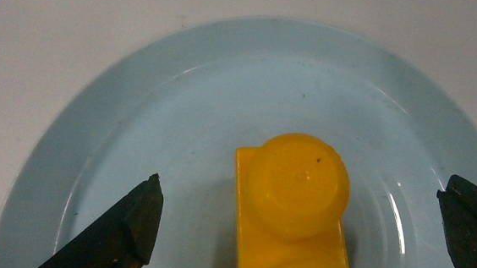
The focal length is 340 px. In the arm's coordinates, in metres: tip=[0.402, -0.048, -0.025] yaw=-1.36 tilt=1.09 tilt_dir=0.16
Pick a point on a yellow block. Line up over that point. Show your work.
Yellow block: at (293, 243)
Going straight down, the gripper lands at: (298, 195)
Gap right in the image ≈ -0.003 m
Gap up in the image ≈ -0.015 m
Image right, in the arm's axes = (cos(yaw), sin(yaw)) = (cos(-1.36), sin(-1.36)) = (0.209, -0.978)
Image up, in the arm's axes = (-sin(yaw), cos(yaw)) = (0.978, 0.209)
Move = gap right * image right + gap up * image up = -0.003 * (0.209, -0.978) + (-0.015) * (0.978, 0.209) = (-0.015, 0.000) m
Target = tip + move = (0.402, -0.048) + (-0.015, 0.000) = (0.387, -0.048) m
Length of the move = sqrt((-0.015)^2 + 0.000^2) = 0.015 m
Lined up already (within 0.02 m)? 0.015 < 0.02, so yes
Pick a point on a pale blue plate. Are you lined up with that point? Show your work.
Pale blue plate: at (246, 74)
Going straight down, the gripper lands at: (298, 195)
Gap right in the image ≈ -0.015 m
Gap up in the image ≈ 0.068 m
Image right, in the arm's axes = (cos(yaw), sin(yaw)) = (cos(-1.36), sin(-1.36)) = (0.209, -0.978)
Image up, in the arm's axes = (-sin(yaw), cos(yaw)) = (0.978, 0.209)
Move = gap right * image right + gap up * image up = -0.015 * (0.209, -0.978) + 0.068 * (0.978, 0.209) = (0.063, 0.029) m
Target = tip + move = (0.402, -0.048) + (0.063, 0.029) = (0.465, -0.019) m
Length of the move = sqrt(0.063^2 + 0.029^2) = 0.069 m
Lined up (within 0.02 m)? 0.069 >= 0.02, so no
